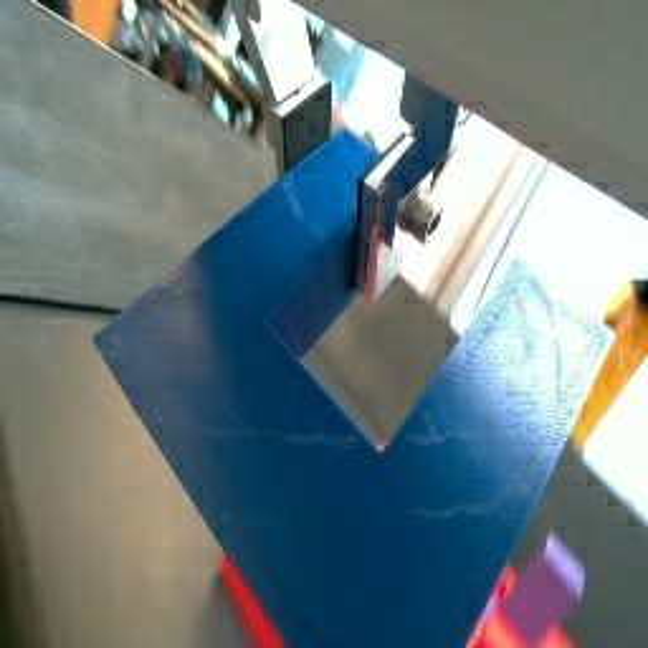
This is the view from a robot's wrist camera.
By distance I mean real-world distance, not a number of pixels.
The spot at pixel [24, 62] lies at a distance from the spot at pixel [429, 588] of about 43.7cm.
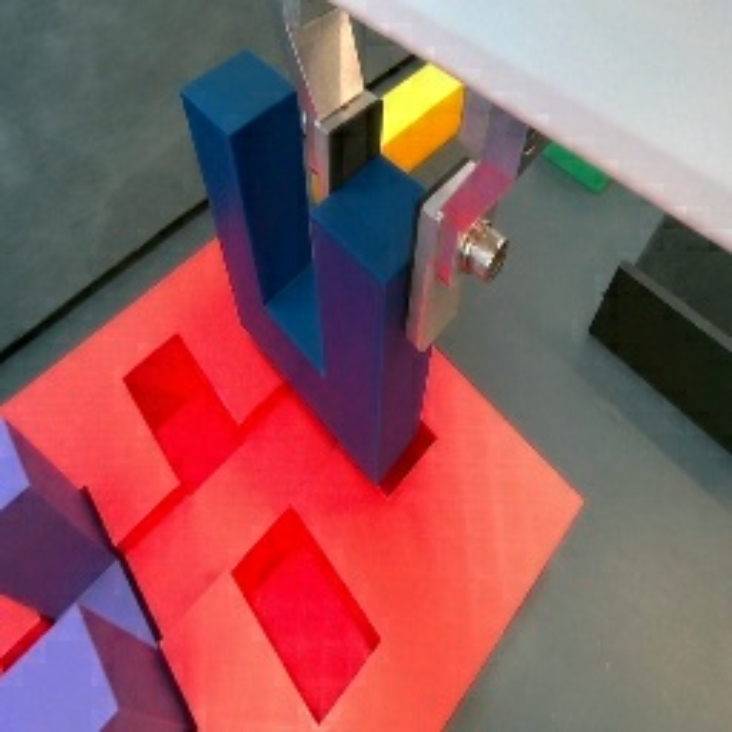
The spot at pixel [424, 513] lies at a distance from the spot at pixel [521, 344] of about 14.6cm.
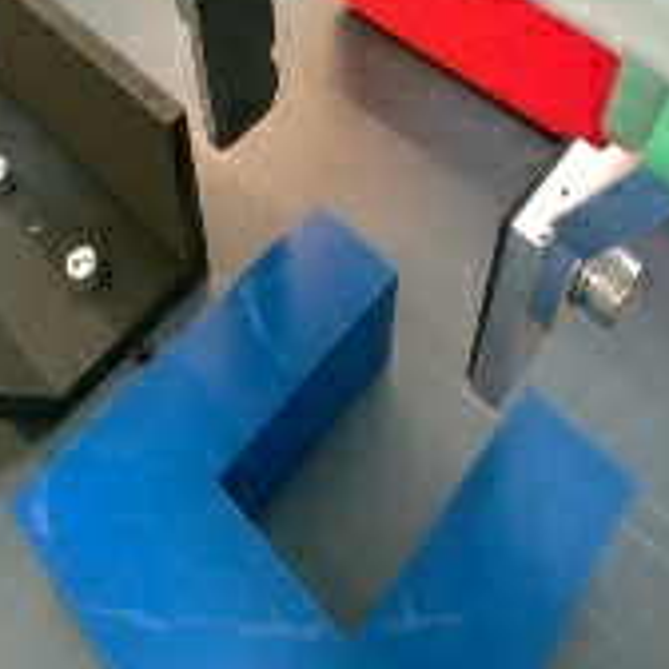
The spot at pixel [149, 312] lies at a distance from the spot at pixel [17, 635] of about 7.6cm.
